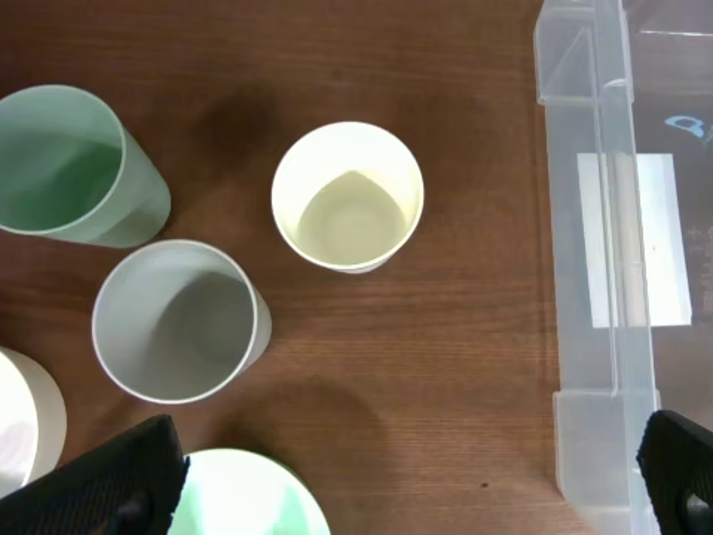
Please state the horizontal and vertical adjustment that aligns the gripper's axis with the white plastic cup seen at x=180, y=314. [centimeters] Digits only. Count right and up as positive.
[-14.6, -8.4]
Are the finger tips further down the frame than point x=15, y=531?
no
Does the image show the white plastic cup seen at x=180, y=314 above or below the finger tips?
above
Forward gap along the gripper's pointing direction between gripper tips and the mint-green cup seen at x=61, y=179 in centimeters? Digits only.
21.3
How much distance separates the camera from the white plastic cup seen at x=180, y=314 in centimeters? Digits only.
29.7
